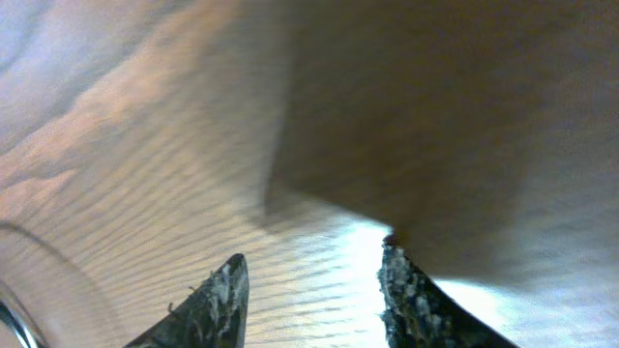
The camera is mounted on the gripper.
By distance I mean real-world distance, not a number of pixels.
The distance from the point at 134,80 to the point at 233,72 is 4.0 cm.
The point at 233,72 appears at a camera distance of 9.1 cm.
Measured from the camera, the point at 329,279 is 10.8 cm away.
